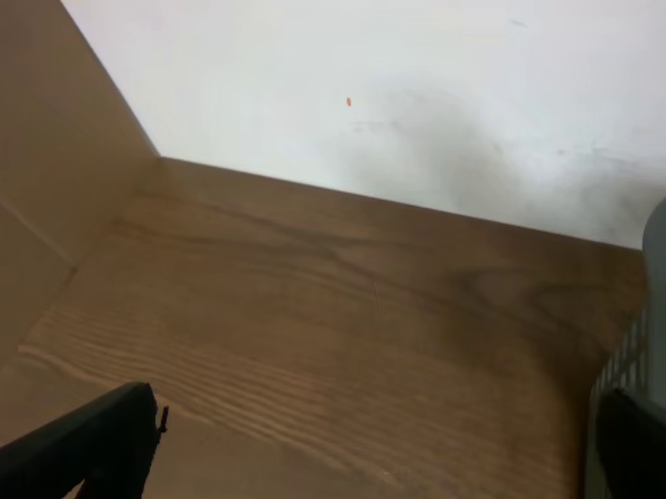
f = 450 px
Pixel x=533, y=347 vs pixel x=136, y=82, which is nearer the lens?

Pixel x=533, y=347

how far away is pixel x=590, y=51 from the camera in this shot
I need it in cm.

38 cm

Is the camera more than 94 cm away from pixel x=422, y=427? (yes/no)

No

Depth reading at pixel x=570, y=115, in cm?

43 cm

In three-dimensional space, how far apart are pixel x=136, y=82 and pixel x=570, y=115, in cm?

55 cm

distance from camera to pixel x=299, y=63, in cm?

51 cm

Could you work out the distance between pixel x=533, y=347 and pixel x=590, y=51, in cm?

32 cm

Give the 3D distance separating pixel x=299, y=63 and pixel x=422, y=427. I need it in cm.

42 cm

